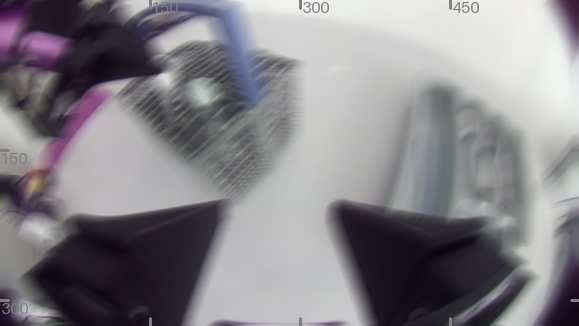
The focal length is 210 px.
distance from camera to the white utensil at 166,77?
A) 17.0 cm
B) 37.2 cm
A)
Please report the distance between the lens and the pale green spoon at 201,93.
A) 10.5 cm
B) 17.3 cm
B)
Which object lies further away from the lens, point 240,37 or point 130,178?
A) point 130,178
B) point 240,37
A)
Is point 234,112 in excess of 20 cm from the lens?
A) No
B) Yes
A)
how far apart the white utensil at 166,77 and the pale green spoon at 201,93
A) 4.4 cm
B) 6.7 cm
A)
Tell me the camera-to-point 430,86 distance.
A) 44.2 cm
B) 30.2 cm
B)
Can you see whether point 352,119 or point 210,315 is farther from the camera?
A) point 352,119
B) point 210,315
A)
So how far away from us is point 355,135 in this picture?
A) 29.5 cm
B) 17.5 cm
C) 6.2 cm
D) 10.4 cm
A)
